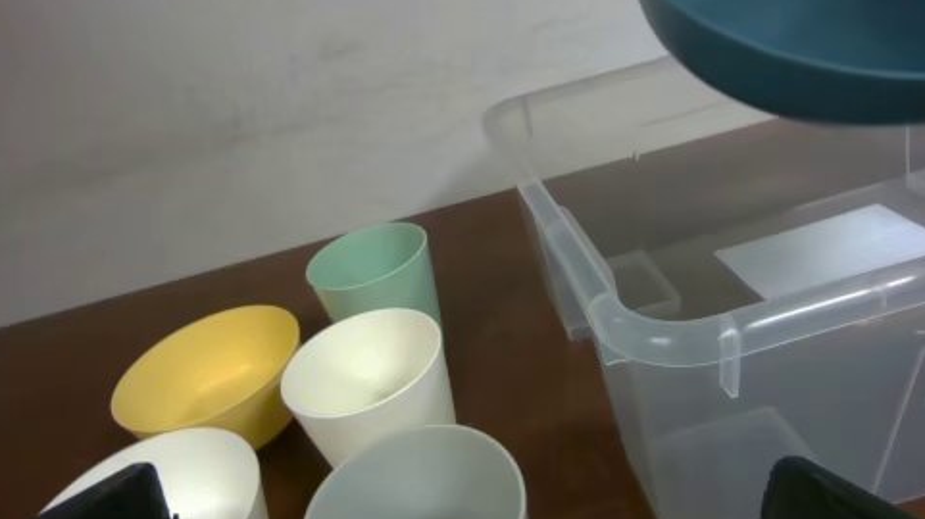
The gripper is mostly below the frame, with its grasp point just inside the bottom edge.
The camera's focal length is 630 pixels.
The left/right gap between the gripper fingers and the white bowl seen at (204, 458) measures 5.5 inches left.
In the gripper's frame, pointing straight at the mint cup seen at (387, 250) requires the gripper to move down.
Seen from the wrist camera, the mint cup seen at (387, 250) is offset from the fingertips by 2.2 inches left.
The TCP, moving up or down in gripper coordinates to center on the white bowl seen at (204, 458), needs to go 6.2 inches down.
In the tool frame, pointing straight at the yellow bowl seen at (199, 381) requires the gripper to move down.
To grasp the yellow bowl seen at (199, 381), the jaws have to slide left.
